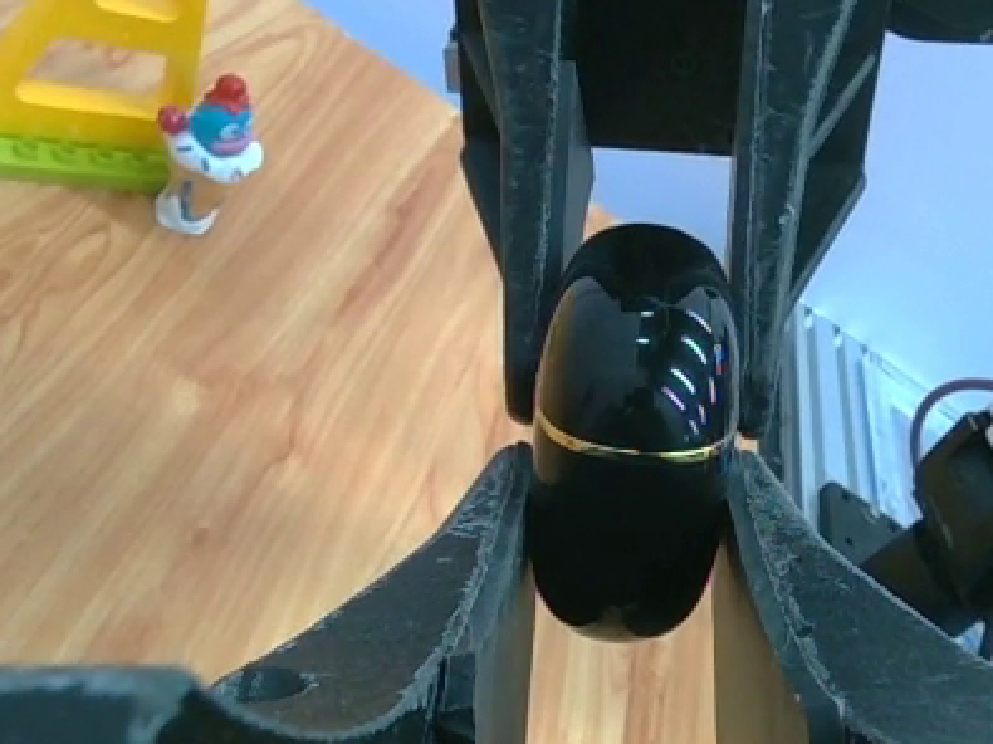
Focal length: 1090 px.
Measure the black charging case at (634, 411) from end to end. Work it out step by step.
True size: about 4.7 cm
Opposite edges: (617, 638), (649, 225)
Apparent size = sqrt((649 - 617)^2 + (638 - 225)^2) = 414 px
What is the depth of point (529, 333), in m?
0.150
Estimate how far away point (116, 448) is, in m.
0.403
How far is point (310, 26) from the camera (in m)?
0.694
